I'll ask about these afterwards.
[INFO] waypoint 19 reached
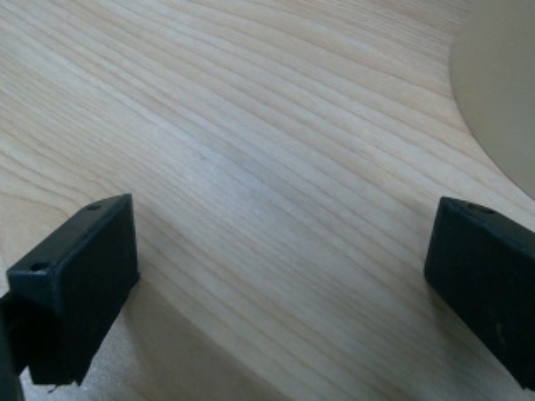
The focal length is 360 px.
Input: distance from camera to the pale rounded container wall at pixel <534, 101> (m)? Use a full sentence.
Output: The z-distance from the camera to the pale rounded container wall at pixel <534, 101> is 0.105 m.
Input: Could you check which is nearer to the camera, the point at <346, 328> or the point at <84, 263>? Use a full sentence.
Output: Between the point at <346, 328> and the point at <84, 263>, the one more in the foreground is the point at <84, 263>.
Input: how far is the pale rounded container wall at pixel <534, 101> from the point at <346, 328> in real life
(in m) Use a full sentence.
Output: The 3D distance between the point at <346, 328> and the pale rounded container wall at pixel <534, 101> comes to 0.081 m.
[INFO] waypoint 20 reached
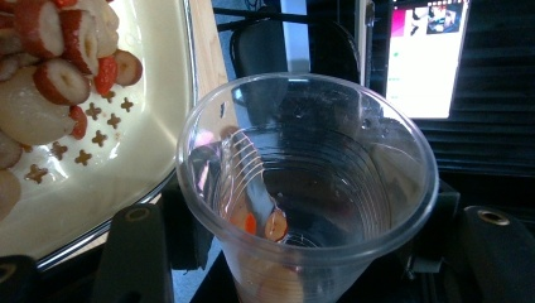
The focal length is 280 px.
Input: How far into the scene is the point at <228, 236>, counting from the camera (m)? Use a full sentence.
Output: From the look of it, the point at <228, 236> is 0.060 m from the camera.
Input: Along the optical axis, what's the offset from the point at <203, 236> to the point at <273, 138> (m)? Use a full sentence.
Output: Along the optical axis, the point at <273, 138> is offset behind the point at <203, 236> by 0.039 m.
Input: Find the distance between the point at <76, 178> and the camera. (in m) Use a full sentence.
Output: The distance from the camera to the point at <76, 178> is 0.118 m.
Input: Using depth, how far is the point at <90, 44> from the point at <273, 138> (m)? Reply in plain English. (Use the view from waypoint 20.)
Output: Straight-line distance, the point at <90, 44> to the point at <273, 138>: 0.075 m.
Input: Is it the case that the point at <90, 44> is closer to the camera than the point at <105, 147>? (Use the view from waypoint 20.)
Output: yes
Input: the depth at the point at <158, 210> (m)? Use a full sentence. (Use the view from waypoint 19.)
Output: The range from the camera to the point at <158, 210> is 0.108 m.
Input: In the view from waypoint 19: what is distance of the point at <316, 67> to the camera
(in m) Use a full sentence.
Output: The range from the camera to the point at <316, 67> is 0.139 m.
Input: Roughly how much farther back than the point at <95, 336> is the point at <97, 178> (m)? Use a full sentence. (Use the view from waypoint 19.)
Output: From the camera, the point at <97, 178> is more distant than the point at <95, 336> by 0.043 m.
